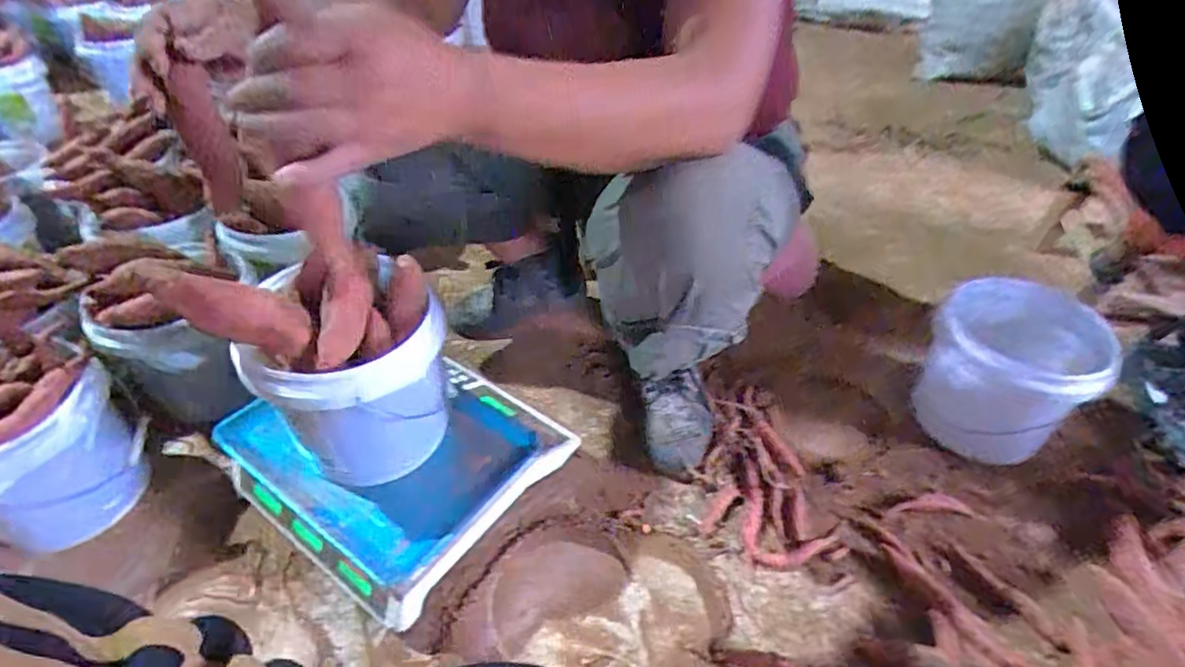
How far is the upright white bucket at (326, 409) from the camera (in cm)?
65.9
